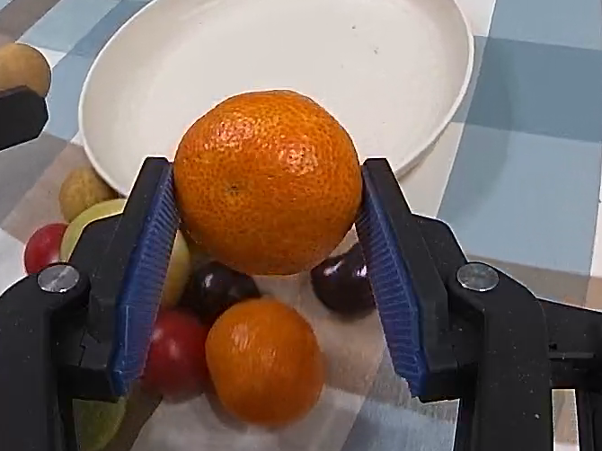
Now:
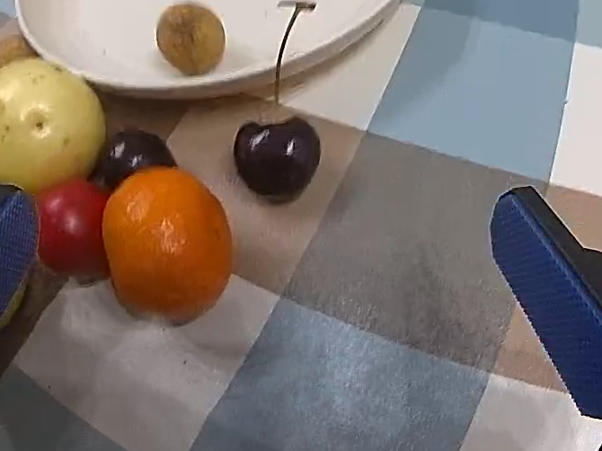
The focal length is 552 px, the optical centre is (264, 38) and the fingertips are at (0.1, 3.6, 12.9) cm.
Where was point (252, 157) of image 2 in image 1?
[329, 283]
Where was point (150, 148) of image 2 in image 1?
[238, 281]
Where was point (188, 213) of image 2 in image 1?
[285, 336]
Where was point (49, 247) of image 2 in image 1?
[155, 370]
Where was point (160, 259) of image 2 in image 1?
[267, 377]
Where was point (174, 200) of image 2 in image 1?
[273, 327]
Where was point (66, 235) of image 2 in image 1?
[170, 360]
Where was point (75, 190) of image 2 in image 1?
[173, 322]
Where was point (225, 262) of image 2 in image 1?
[317, 374]
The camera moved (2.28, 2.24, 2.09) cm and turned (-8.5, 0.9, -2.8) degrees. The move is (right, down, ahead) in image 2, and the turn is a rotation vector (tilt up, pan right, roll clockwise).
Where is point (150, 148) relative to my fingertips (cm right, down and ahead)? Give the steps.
Match in image 1: (238, 281)
Lens distortion: large, but it mostly cancels out here
With the camera's turn undone = (238, 281) rotated by (8.5, -0.9, 2.8) degrees = (222, 187)
Shift in x = 222 - 150 = 72 px
Pixels from centre = 222 - 264 = -42 px
Depth = (focal length · move right - pixels from centre · move ahead) / shift = (552 · 2.28 - (-42) · 2.09) / 72 = (1258.56 - (-87.78)) / 72 = 1346.34 / 72 = 18.7 cm
Right of the camera ≈ -4.0 cm
Down from the camera ≈ 3.9 cm
Offset = (right, down, depth) - fingertips = (-4.0, 3.9, 18.7) - (0.1, 3.6, 12.9) = (-4.1, 0.3, 5.8) cm
Between the fingers? no
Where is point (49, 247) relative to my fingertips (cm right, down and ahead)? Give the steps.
Match in image 1: (155, 370)
Lens distortion: large, but it mostly cancels out here
With the camera's turn undone = (155, 370) rotated by (8.5, -0.9, 2.8) degrees = (141, 262)
Shift in x = 141 - 49 = 92 px
Pixels from centre = 141 - 264 = -123 px
Depth = (focal length · move right - pixels from centre · move ahead) / shift = (552 · 2.28 - (-123) · 2.09) / 92 = (1258.56 - (-257.07)) / 92 = 1515.63 / 92 = 16.5 cm
Right of the camera ≈ -7.2 cm
Down from the camera ≈ 7.0 cm
Offset = (right, down, depth) - fingertips = (-7.2, 7.0, 16.5) - (0.1, 3.6, 12.9) = (-7.3, 3.4, 3.6) cm
Between the fingers? no
